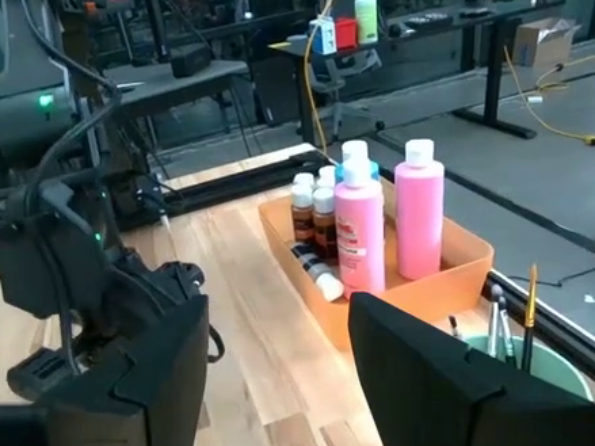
<question>Looking at the image, are the gripper's fingertips to the left or to the right of the orange tray seen at (442, 294)?</question>
<answer>left</answer>
<question>The orange tray seen at (442, 294) is the target. Does the green cup seen at (553, 369) need to go farther from the camera or closer to it to reach it? Answer with one word.</question>
<answer>farther</answer>
<question>On screen, is the orange tray seen at (442, 294) positioned down or up compared with the green cup seen at (553, 369)?</question>
<answer>up</answer>
<question>Which way must the green cup seen at (553, 369) move, left or right in the image, to line up with the gripper?</question>
<answer>left</answer>
